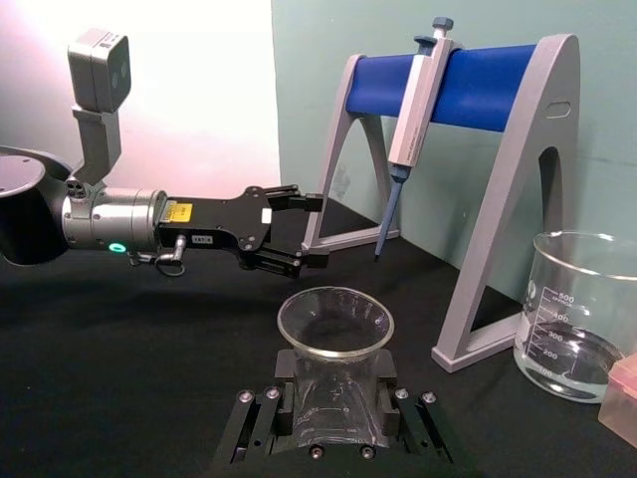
1. i need the depth for point (493, 147)
Answer in centimeters. A rough figure will do.
46 centimeters.
2. From the camera, how far is point (549, 342)? Answer in centimeters. A rough figure will do.
31 centimeters.
3. How far from point (493, 147) is point (549, 342)? Answer in centimeters. A rough figure will do.
24 centimeters.
4. Tell me the distance between the camera and point (396, 62). Answer in centimeters. A rough figure will do.
44 centimeters.
5. Estimate, in the real 3D scene, the distance from point (396, 62) to point (521, 265). Answer in centimeters. A rough figure will do.
27 centimeters.
6. I'm trying to figure out how much farther back point (521, 265) is than point (588, 252). Any idea? Answer in centimeters. A rough figure will do.
11 centimeters.
7. Which is closer to where the photo was taken from, point (266, 196) or point (349, 117)?
Point (266, 196).
